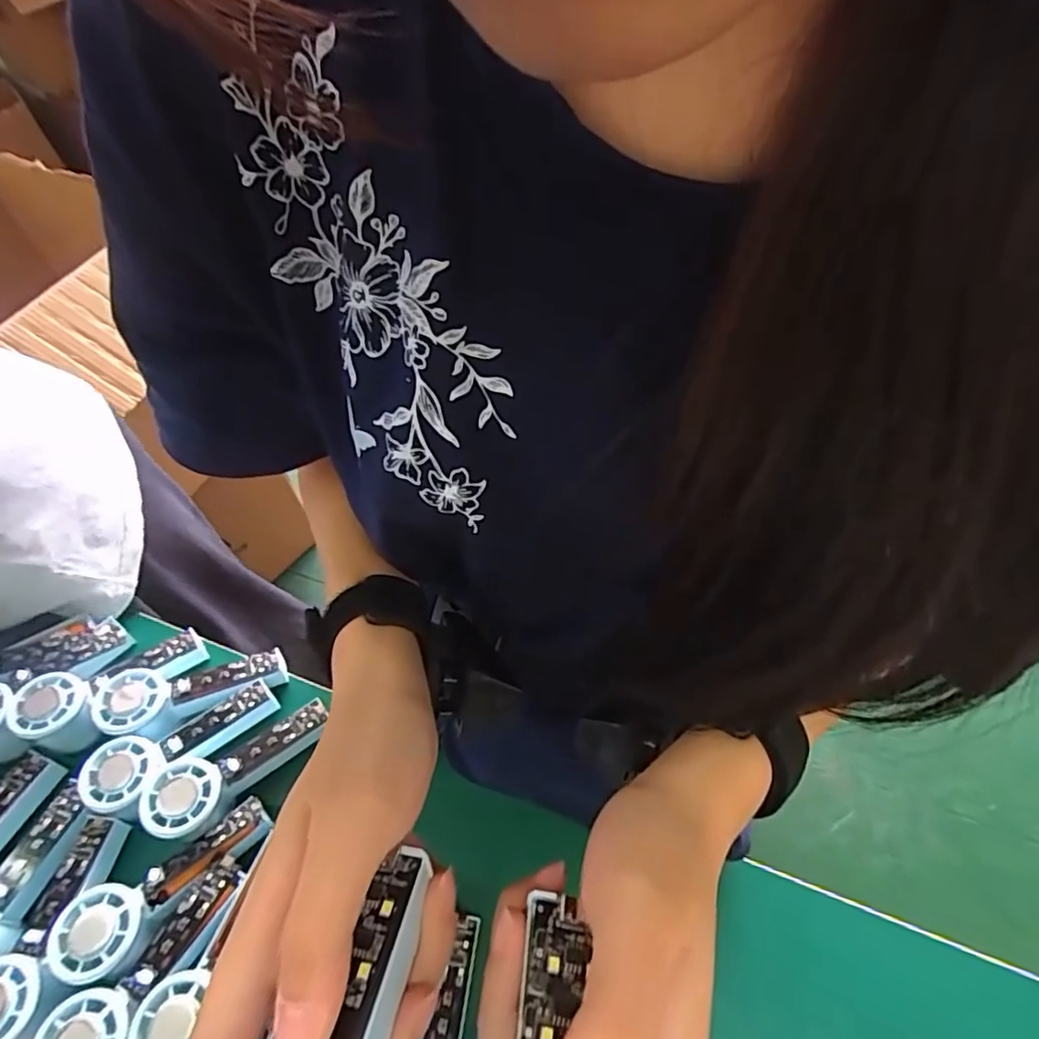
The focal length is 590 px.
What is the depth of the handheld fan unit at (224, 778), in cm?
50.6
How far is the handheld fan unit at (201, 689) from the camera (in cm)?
54.2
